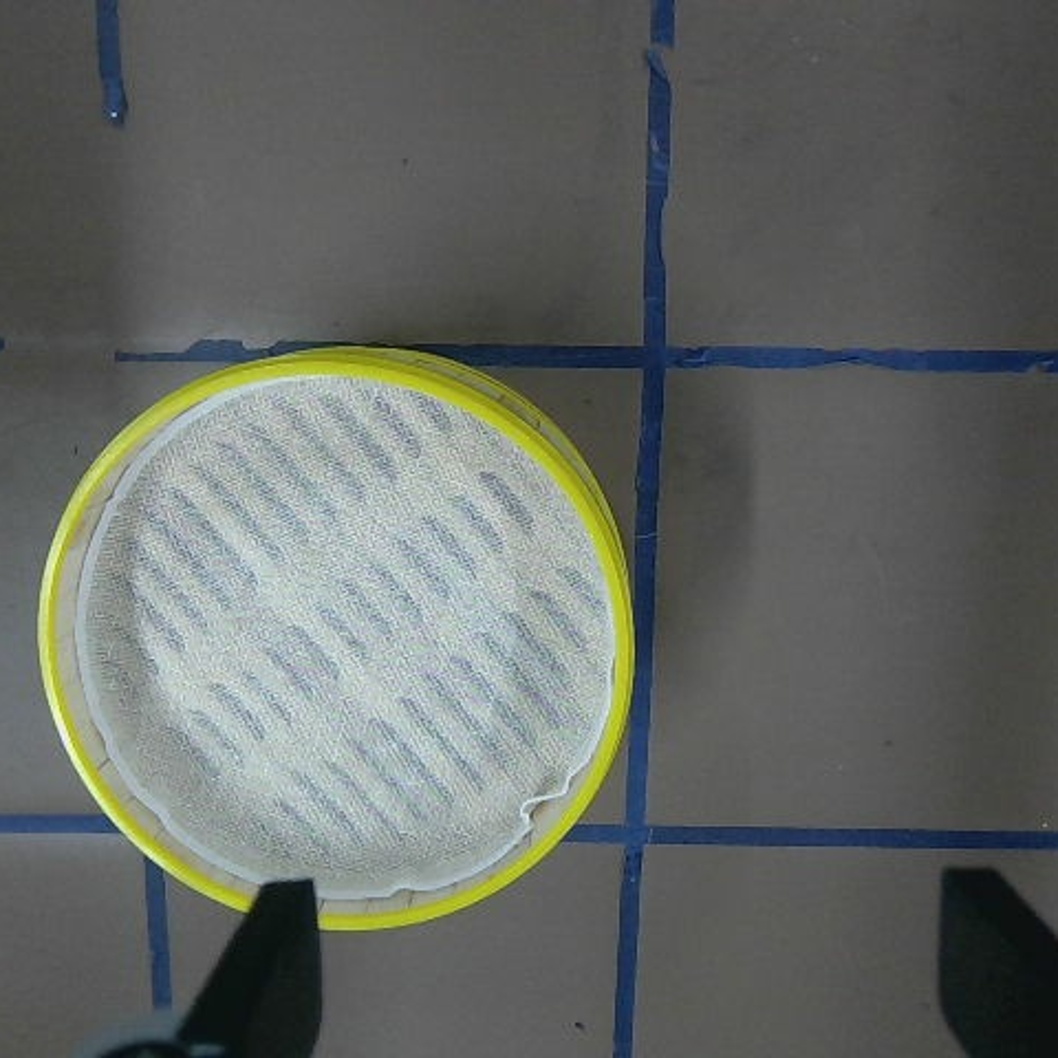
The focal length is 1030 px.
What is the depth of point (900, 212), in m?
0.456
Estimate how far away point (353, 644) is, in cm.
40.8
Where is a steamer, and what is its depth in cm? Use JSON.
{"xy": [344, 660], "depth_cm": 40.9}
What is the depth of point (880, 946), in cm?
52.7
